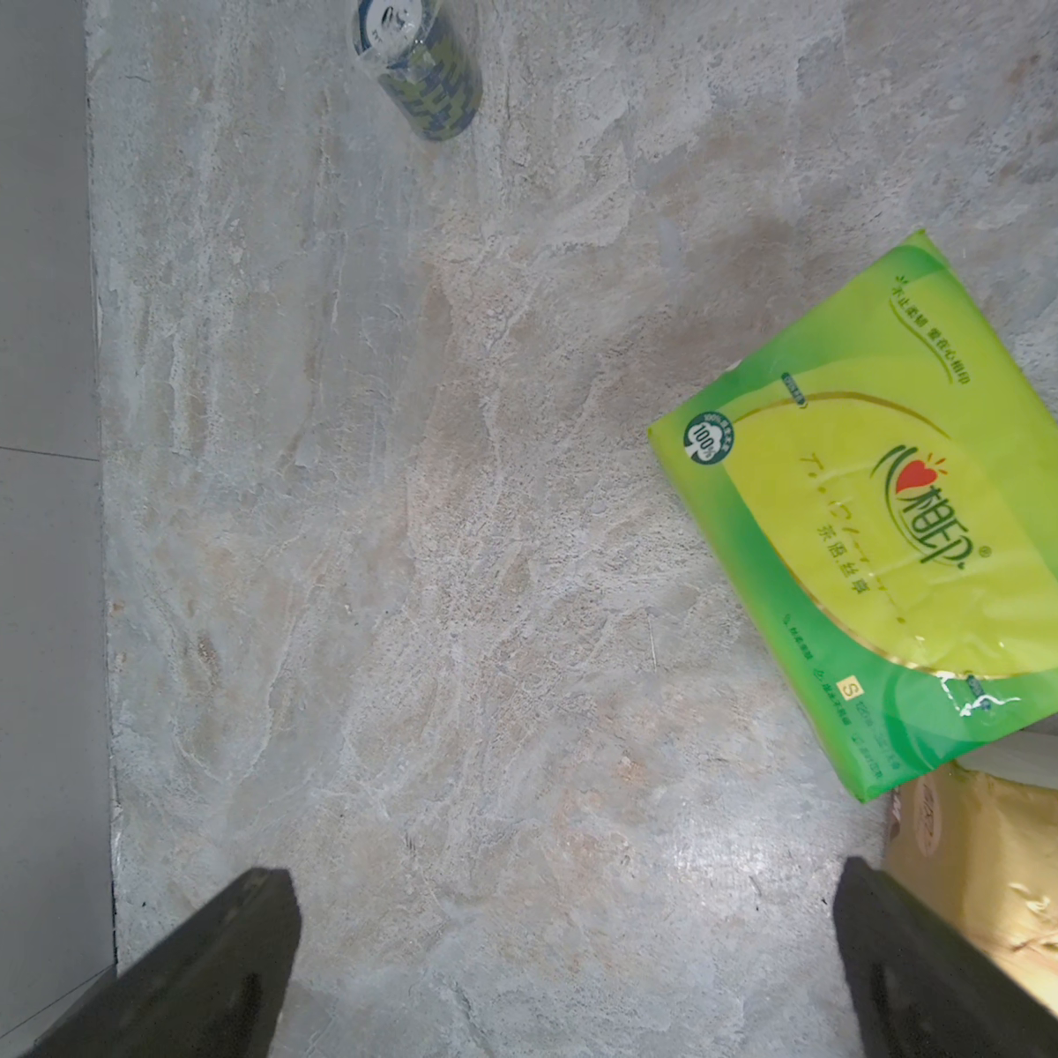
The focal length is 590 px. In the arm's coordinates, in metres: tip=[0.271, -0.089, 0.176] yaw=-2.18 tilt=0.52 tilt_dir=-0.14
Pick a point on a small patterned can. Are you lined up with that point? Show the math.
Small patterned can: at (412, 53)
Where the gripper would land: (668, 674)
Offset right in the image ≈ -0.096 m
Offset up in the image ≈ 0.234 m
Image right, in the arm's axes = (cos(yaw), sin(yaw)) = (cos(-2.18), sin(-2.18)) = (-0.572, -0.820)
Image up, in the arm's axes = (-sin(yaw), cos(yaw)) = (0.820, -0.572)
Move = offset right * image right + offset up * image up = -0.096 * (-0.572, -0.820) + 0.234 * (0.820, -0.572) = (0.247, -0.055) m
Target = tip + move = (0.271, -0.089) + (0.247, -0.055) = (0.518, -0.144) m
Distance to move = sqrt(0.247^2 + (-0.055)^2) = 0.253 m
Lined up (within 0.02 m)? 0.253 >= 0.02, so no
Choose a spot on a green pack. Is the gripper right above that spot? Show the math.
Green pack: at (953, 592)
Where the gripper would land: (668, 674)
Offset right in the image ≈ 0.085 m
Offset up in the image ≈ 0.039 m
Image right, in the arm's axes = (cos(yaw), sin(yaw)) = (cos(-2.18), sin(-2.18)) = (-0.572, -0.820)
Image up, in the arm's axes = (-sin(yaw), cos(yaw)) = (0.820, -0.572)
Move = offset right * image right + offset up * image up = 0.085 * (-0.572, -0.820) + 0.039 * (0.820, -0.572) = (-0.017, -0.092) m
Target = tip + move = (0.271, -0.089) + (-0.017, -0.092) = (0.254, -0.181) m
Distance to move = sqrt((-0.017)^2 + (-0.092)^2) = 0.094 m
Lined up (within 0.02 m)? 0.094 >= 0.02, so no
